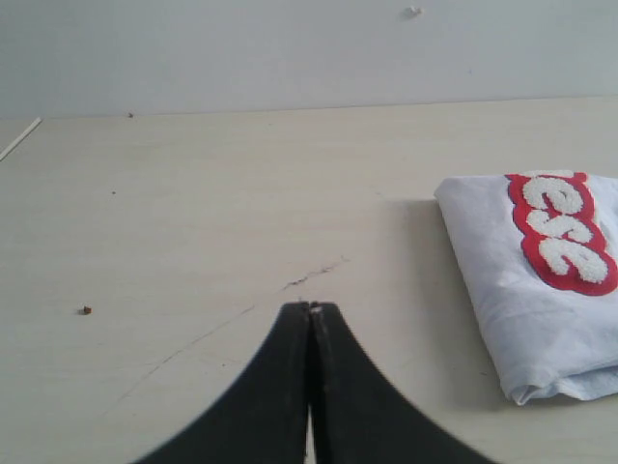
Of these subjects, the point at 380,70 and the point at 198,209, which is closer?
the point at 198,209

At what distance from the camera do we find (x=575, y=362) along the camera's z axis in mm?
286

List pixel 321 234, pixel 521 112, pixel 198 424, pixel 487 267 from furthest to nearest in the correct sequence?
pixel 521 112 → pixel 321 234 → pixel 487 267 → pixel 198 424

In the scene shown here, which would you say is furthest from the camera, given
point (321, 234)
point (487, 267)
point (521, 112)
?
point (521, 112)

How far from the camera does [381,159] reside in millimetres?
551

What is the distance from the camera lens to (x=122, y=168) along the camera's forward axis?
1.794ft

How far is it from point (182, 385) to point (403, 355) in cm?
14.7

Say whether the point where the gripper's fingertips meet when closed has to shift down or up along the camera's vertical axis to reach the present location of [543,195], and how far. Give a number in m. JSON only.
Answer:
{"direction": "up", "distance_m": 0.044}

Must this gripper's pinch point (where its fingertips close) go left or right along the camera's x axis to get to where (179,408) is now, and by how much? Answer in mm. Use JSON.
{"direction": "left", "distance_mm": 80}

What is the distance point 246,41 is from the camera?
615 mm

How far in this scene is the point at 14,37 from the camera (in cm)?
59.0

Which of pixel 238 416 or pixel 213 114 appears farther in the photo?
pixel 213 114

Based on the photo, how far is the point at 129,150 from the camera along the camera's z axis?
58.3 centimetres

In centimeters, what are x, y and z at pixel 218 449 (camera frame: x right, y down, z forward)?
(-1.1, 3.0, 6.0)

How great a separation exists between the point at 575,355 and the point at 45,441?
31.7 centimetres

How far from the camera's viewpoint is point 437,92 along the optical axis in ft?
2.221

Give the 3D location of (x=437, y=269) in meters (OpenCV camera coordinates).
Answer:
(0.108, 0.048, 0.393)

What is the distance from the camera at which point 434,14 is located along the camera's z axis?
0.614 m

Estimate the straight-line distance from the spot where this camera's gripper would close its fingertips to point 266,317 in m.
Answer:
0.241

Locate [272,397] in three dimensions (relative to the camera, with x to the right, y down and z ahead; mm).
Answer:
(-5, 29, 75)

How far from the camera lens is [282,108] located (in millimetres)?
677

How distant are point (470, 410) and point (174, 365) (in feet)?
0.625

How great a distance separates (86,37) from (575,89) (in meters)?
0.665

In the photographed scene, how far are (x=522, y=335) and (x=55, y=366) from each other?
1.001 ft

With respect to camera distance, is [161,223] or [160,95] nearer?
[161,223]

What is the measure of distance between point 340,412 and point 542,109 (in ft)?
2.252

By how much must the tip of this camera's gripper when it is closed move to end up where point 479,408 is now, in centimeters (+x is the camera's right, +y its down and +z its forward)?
(10.2, 8.7, 17.0)
